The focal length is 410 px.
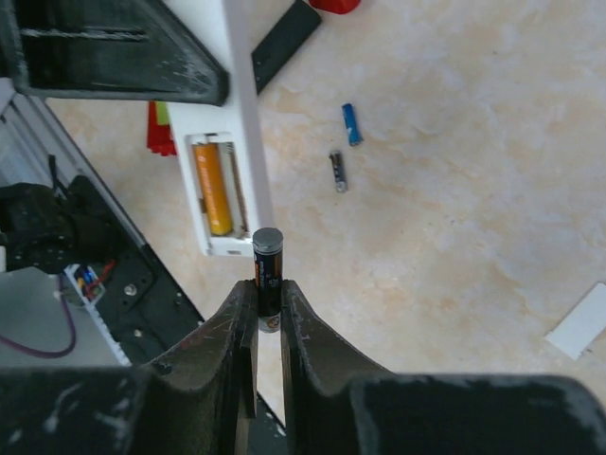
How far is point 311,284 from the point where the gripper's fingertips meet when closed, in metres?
0.280

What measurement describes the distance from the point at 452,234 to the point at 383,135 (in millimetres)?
116

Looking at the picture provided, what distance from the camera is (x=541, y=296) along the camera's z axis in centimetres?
35.1

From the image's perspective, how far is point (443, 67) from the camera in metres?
0.391

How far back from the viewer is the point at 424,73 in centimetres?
39.7

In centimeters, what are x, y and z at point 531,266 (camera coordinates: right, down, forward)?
(19.2, 3.3, 35.5)

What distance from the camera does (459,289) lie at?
1.226ft

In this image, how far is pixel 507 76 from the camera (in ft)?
1.217

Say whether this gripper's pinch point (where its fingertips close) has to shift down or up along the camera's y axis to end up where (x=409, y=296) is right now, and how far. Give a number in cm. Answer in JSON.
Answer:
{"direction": "down", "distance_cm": 4.3}

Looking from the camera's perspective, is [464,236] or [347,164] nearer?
[464,236]

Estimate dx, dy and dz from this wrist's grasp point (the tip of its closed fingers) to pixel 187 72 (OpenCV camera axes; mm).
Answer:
(-32, -81, 7)

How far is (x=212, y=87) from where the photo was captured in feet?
0.511

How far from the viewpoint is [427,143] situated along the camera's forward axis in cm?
39.2

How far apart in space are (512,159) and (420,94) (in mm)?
103

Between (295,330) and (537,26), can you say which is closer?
(295,330)

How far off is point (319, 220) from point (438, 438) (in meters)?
0.395

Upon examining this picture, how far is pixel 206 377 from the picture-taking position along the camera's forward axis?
64 mm

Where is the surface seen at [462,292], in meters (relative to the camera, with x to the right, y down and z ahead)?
(0.142, 0.058, 0.373)

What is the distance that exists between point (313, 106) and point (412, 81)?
0.332 ft

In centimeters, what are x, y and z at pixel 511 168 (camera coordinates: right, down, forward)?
(18.1, -5.1, 36.5)

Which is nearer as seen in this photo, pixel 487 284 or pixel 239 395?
pixel 239 395

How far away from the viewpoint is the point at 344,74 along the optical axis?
16.76 inches

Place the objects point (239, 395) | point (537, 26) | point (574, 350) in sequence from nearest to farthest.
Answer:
point (239, 395) < point (574, 350) < point (537, 26)

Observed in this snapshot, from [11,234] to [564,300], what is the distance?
500 mm

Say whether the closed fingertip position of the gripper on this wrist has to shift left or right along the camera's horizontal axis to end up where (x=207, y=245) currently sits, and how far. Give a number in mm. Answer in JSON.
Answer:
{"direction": "left", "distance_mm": 34}

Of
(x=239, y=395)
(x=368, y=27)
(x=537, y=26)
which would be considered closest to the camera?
(x=239, y=395)

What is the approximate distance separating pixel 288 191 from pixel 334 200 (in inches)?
2.09
